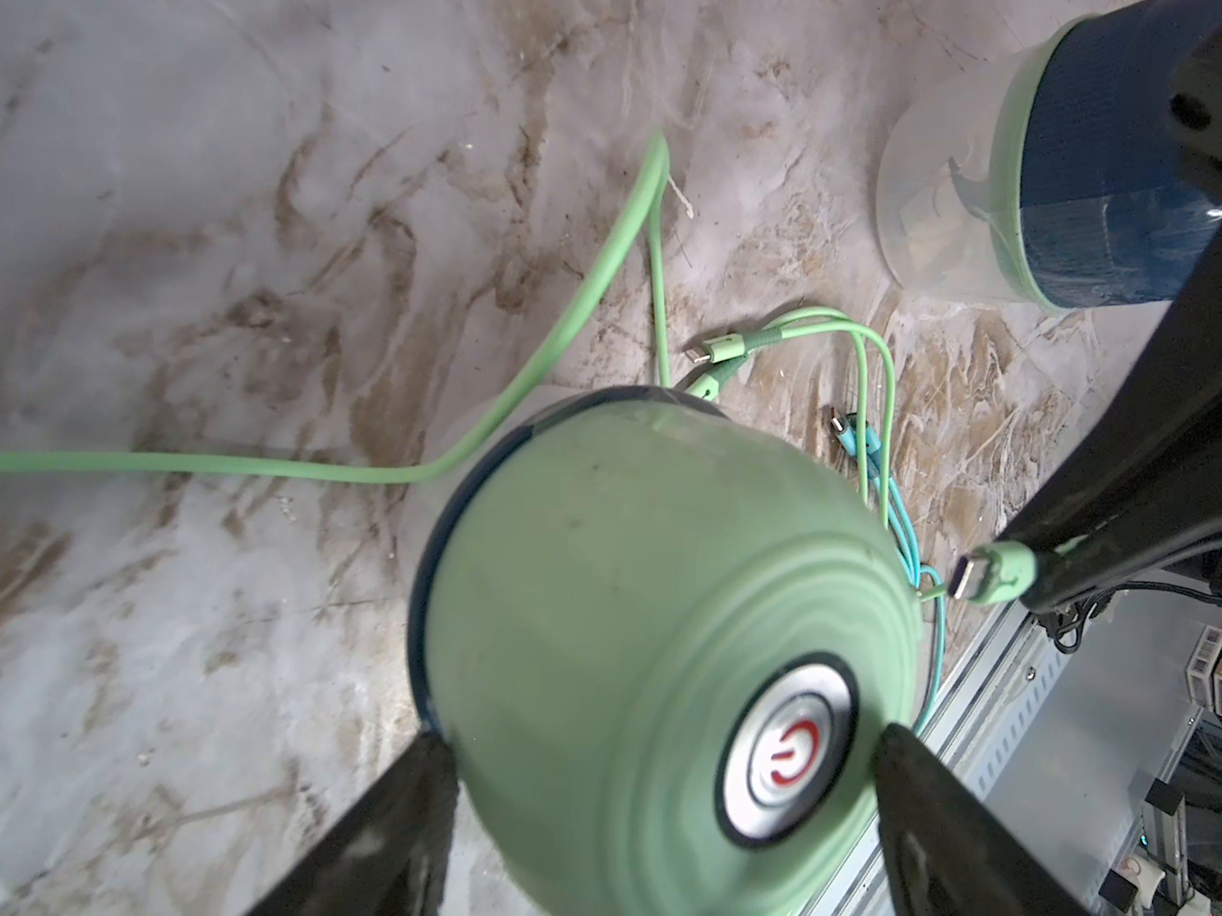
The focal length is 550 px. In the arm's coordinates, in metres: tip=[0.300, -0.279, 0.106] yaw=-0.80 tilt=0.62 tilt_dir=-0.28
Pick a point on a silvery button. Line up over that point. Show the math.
Silvery button: pixel (785, 753)
Where the gripper would land: (664, 755)
Error right in the image ≈ 0.006 m
Error up in the image ≈ 0.012 m
Image right, in the arm's axes = (cos(yaw), sin(yaw)) = (cos(-0.80), sin(-0.80)) = (0.697, -0.717)
Image up, in the arm's axes = (-sin(yaw), cos(yaw)) = (0.717, 0.697)
Move = error right × image right + error up × image up = 0.006 × (0.697, -0.717) + 0.012 × (0.717, 0.697) = (0.013, 0.004) m
Goal = tip + move = (0.300, -0.279) + (0.013, 0.004) = (0.313, -0.275) m
Length of the move = √(0.013² + 0.004²) = 0.014 m
Lined up before the move (within 0.02 m)? 0.014 < 0.02, so yes
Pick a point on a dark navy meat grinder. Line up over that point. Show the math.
Dark navy meat grinder: pixel (1096, 161)
Where the gripper would land: (664, 755)
Error right in the image ≈ 0.154 m
Error up in the image ≈ 0.113 m
Image right, in the arm's axes = (cos(yaw), sin(yaw)) = (cos(-0.80), sin(-0.80)) = (0.697, -0.717)
Image up, in the arm's axes = (-sin(yaw), cos(yaw)) = (0.717, 0.697)
Move = error right × image right + error up × image up = 0.154 × (0.697, -0.717) + 0.113 × (0.717, 0.697) = (0.188, -0.032) m
Goal = tip + move = (0.300, -0.279) + (0.188, -0.032) = (0.488, -0.311) m
Length of the move = √(0.188² + (-0.032)²) = 0.191 m
Lined up before the move (within 0.02 m)? 0.191 ≥ 0.02, so no
